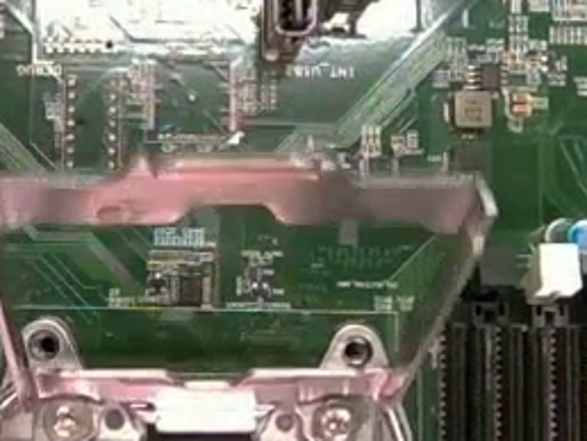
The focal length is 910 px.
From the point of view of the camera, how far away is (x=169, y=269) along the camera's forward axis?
162 mm

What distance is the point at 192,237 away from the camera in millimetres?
163

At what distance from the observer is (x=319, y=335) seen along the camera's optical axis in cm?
16.5

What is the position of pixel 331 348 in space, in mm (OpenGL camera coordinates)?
(6, -23, -165)

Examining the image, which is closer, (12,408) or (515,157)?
(12,408)

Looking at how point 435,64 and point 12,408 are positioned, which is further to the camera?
point 435,64

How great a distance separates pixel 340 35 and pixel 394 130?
2.0 centimetres

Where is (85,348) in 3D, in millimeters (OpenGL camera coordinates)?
(-37, -23, -157)

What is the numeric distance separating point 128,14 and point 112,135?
2.3cm

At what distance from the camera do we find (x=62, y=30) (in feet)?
0.534

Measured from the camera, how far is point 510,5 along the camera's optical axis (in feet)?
0.583

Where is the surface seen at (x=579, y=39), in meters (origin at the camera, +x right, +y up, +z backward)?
(0.052, 0.034, -0.179)

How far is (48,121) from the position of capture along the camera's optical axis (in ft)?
0.528

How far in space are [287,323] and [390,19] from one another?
0.060 metres

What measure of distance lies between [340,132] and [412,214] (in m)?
0.020

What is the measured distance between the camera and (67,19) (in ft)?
0.535

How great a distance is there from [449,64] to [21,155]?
81mm

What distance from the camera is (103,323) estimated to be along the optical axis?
159 millimetres

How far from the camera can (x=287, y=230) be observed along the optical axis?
0.546 feet

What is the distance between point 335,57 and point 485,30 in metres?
0.029
